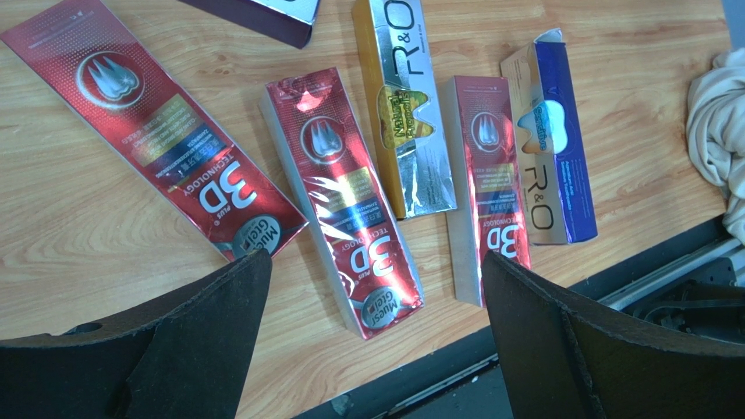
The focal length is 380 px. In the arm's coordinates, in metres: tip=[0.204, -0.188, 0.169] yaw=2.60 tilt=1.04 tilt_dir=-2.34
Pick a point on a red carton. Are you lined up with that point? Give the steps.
Red carton: pixel (306, 108)
Where the gripper would land if lowered vertically: (304, 259)
Gap right in the image ~ -0.010 m
Gap up in the image ~ 0.106 m
Image right, in the arm's axes = (cos(yaw), sin(yaw)) = (cos(2.60), sin(2.60)) = (-0.857, 0.516)
Image up, in the arm's axes = (-sin(yaw), cos(yaw)) = (-0.516, -0.857)
Move = gap right * image right + gap up * image up = -0.010 * (-0.857, 0.516) + 0.106 * (-0.516, -0.857) = (-0.046, -0.096) m
Target = tip + move = (0.204, -0.188) + (-0.046, -0.096) = (0.158, -0.284) m
Length of the move = sqrt((-0.046)**2 + (-0.096)**2) = 0.106 m
Lined up (within 0.02 m)? 0.106 >= 0.02, so no
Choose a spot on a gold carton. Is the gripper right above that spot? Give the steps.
Gold carton: pixel (389, 21)
Where the gripper would land if lowered vertically: (304, 259)
Gap right in the image ~ 0.051 m
Gap up in the image ~ 0.185 m
Image right, in the arm's axes = (cos(yaw), sin(yaw)) = (cos(2.60), sin(2.60)) = (-0.857, 0.516)
Image up, in the arm's axes = (-sin(yaw), cos(yaw)) = (-0.516, -0.857)
Move = gap right * image right + gap up * image up = 0.051 * (-0.857, 0.516) + 0.185 * (-0.516, -0.857) = (-0.139, -0.132) m
Target = tip + move = (0.204, -0.188) + (-0.139, -0.132) = (0.065, -0.320) m
Length of the move = sqrt((-0.139)**2 + (-0.132)**2) = 0.192 m
Lined up (within 0.02 m)? 0.192 >= 0.02, so no
